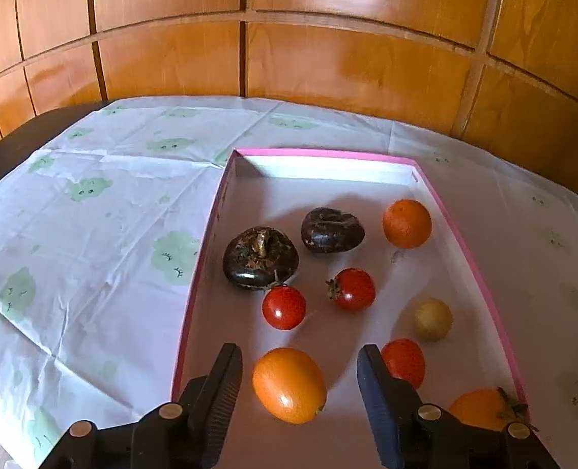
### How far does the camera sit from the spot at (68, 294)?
197 mm

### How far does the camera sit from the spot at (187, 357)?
147 mm

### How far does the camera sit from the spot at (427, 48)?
383 mm

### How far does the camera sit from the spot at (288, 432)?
136 mm

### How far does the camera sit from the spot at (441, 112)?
441 mm

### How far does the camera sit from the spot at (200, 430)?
66 mm

